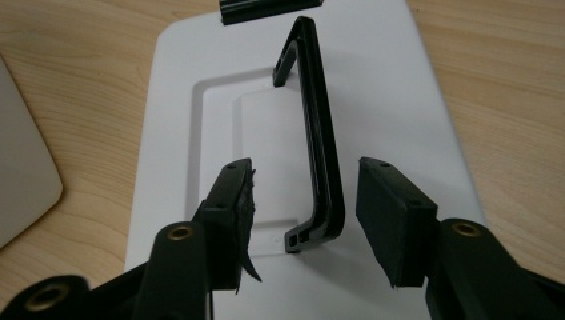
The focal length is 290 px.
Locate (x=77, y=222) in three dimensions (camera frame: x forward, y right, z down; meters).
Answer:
(0.192, -0.136, 0.041)

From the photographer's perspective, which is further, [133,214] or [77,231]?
[77,231]

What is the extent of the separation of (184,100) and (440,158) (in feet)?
0.49

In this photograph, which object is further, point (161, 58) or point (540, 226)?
point (161, 58)

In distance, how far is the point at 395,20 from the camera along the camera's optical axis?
17.6cm

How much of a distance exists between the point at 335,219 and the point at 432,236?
3.1 centimetres

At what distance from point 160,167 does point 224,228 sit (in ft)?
0.37

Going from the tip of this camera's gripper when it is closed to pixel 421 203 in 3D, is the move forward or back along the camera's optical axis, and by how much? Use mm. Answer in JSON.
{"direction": "back", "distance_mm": 42}

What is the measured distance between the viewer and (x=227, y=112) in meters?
0.18

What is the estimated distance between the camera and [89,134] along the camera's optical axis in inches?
8.65

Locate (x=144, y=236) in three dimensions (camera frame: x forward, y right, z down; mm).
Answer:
(155, -73, 41)

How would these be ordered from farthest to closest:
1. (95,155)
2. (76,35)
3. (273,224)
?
(76,35)
(95,155)
(273,224)

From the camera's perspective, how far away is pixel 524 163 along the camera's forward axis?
0.16 meters

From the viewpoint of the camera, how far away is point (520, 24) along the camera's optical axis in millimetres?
188

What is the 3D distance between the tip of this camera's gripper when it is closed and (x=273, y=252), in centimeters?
4.5

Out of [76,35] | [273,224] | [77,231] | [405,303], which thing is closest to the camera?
[405,303]

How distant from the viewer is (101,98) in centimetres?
23.2

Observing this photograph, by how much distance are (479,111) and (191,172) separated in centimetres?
17.4

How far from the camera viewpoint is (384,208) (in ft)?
0.26

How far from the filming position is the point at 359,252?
0.12 metres

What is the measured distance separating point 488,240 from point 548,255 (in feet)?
0.38

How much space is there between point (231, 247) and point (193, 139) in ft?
0.38

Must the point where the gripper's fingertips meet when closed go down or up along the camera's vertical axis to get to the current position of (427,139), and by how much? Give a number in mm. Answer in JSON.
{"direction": "up", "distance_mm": 19}

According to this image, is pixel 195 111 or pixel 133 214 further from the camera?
pixel 195 111

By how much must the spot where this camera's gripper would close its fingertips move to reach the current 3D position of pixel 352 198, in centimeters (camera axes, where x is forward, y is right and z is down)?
(2.6, 2.5, 1.0)

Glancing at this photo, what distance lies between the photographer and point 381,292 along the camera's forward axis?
0.11 metres

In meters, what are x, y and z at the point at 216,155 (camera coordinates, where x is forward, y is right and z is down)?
(0.171, -0.038, -0.003)
